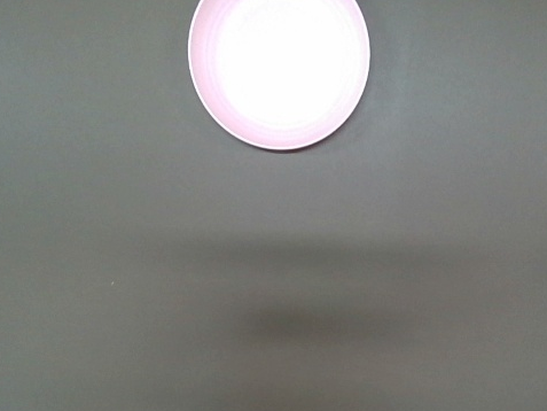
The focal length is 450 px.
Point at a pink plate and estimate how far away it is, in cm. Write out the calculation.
Location: (280, 52)
Endpoints: (190, 67), (368, 67)
Span in the image = 368 - 190 = 178 px
Real span ~ 19.3 cm
Depth = focal length * real span / span in the image = 450 * 19.3 / 178 = 48.8 cm
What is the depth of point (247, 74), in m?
0.499
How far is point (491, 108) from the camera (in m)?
0.513
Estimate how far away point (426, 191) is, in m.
0.535
